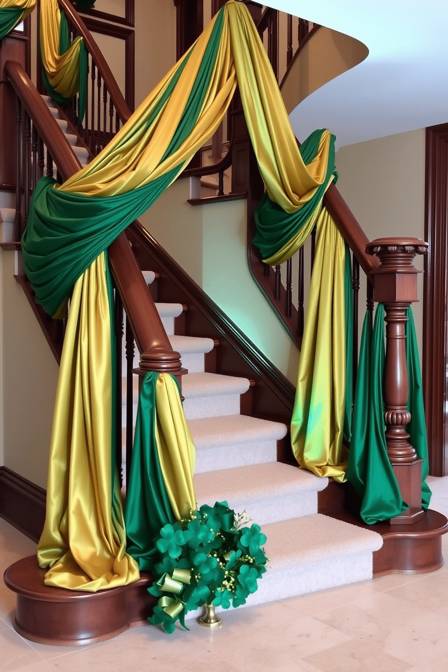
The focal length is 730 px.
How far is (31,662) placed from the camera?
7.94 feet

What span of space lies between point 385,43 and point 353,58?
0.33m

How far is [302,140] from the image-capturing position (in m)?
5.76

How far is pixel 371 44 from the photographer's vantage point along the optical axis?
145 inches

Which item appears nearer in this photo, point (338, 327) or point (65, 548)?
point (65, 548)

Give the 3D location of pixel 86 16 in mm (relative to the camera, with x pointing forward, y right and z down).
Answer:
(7383, -1391, -3216)

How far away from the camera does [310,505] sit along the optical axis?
11.3 feet

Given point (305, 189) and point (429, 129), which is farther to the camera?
point (429, 129)

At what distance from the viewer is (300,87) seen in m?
4.59

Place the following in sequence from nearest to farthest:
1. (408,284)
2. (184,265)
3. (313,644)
(313,644) → (408,284) → (184,265)

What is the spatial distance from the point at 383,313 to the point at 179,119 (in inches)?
49.2

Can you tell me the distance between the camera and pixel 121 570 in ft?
8.63

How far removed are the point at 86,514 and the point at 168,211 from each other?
257 cm

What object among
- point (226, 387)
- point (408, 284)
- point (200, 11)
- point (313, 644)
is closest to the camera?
point (313, 644)

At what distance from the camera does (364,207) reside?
220 inches

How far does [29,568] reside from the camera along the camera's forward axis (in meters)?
2.78

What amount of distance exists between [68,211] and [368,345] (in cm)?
147

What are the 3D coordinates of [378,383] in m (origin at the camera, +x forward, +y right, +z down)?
(3.33, 0.70, 0.21)

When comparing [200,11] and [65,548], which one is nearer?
[65,548]

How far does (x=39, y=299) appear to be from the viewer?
10.8 ft

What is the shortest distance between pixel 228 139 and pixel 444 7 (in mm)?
3768

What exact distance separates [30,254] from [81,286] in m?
0.50

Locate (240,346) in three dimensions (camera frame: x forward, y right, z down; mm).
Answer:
(4176, 97, 61)
